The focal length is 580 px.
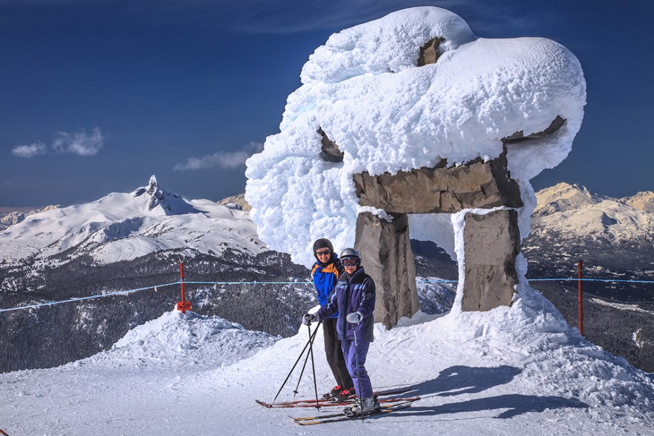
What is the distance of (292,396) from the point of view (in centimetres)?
725

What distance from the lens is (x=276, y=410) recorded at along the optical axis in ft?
21.9

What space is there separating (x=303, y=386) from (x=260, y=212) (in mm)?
4021

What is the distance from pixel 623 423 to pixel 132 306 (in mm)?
45200

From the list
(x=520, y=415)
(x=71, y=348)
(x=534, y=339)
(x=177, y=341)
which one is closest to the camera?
(x=520, y=415)

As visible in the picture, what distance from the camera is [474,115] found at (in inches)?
324

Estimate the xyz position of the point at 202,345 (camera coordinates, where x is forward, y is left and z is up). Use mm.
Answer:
(11539, 2473, -2524)

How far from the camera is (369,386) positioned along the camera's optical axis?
20.1 ft

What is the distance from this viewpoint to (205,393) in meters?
8.18

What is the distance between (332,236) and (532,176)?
3433mm

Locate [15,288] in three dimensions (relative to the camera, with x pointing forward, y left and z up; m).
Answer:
(61.41, 32.88, -7.44)

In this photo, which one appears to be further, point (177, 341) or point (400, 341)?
point (177, 341)

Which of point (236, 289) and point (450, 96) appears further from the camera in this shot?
point (236, 289)

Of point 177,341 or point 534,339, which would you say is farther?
point 177,341

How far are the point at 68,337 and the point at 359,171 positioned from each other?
4281 centimetres

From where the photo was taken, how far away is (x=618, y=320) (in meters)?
22.1

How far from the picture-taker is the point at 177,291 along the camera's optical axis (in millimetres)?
48094

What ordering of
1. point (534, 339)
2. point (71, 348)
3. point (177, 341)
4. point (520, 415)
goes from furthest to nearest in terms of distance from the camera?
point (71, 348), point (177, 341), point (534, 339), point (520, 415)

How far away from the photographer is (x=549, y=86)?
26.4 ft

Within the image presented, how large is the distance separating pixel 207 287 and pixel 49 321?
12860mm

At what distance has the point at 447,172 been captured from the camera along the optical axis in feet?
28.8

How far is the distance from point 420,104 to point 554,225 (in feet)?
181

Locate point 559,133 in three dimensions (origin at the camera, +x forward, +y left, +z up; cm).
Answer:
(877, -351, 126)
